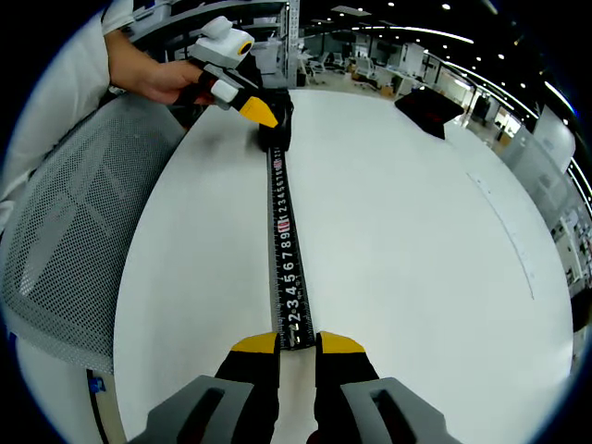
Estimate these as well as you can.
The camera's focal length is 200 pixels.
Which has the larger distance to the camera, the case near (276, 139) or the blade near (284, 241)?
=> case
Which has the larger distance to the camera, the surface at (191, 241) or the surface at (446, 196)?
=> surface at (446, 196)
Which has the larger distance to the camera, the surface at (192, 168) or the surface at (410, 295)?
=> surface at (192, 168)
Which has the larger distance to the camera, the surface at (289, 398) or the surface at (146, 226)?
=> surface at (146, 226)
